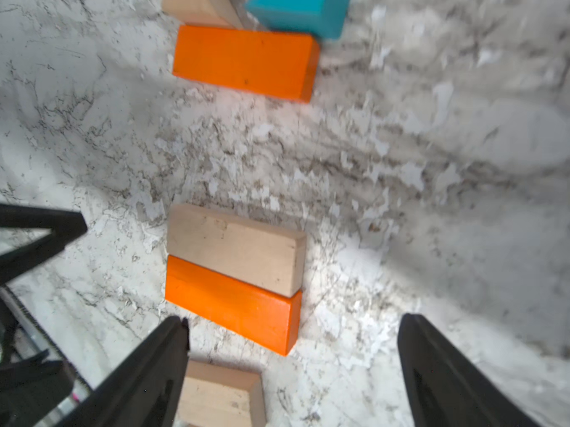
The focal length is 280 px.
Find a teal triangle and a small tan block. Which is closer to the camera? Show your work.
Teal triangle: pixel (302, 2), depth ≈ 11.9 cm
Small tan block: pixel (252, 251), depth ≈ 15.2 cm
Depths: 11.9 < 15.2
Closer to the camera: teal triangle
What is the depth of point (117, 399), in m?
0.066
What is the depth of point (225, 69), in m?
0.155
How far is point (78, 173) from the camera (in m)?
0.244
